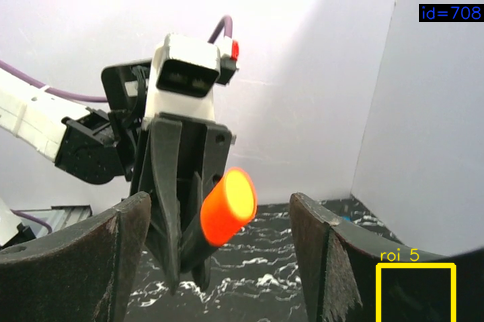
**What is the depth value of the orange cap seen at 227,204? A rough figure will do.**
13 cm.

